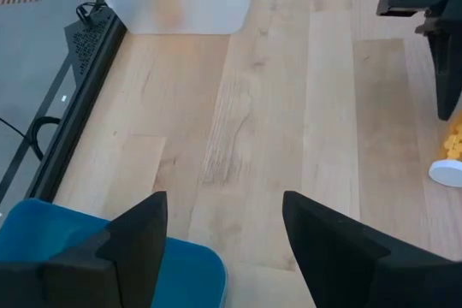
The gap between the jaw tips and the white-capped orange bottle at 451,170 is about 20 cm.
